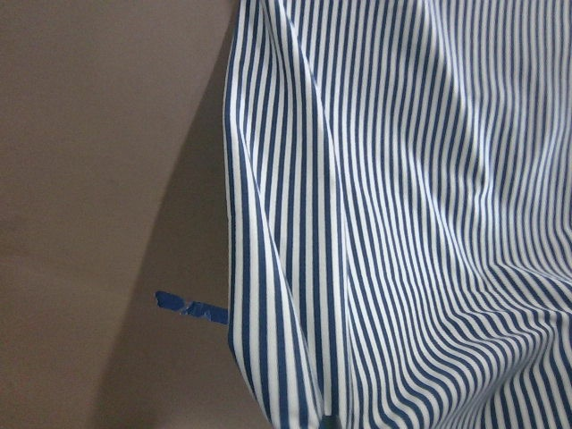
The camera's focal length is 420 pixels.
Prompt: Estimate the distance between the camera and point (206, 63).
(A) 149 mm (B) 281 mm (C) 79 mm (D) 42 mm
Response: (B) 281 mm

Prompt: What distance is point (194, 51) from the camera at?
(A) 565 mm (B) 279 mm
Response: (B) 279 mm

Prompt: How far from the camera would you say point (445, 113) is?
(A) 173 mm (B) 318 mm
Response: (B) 318 mm

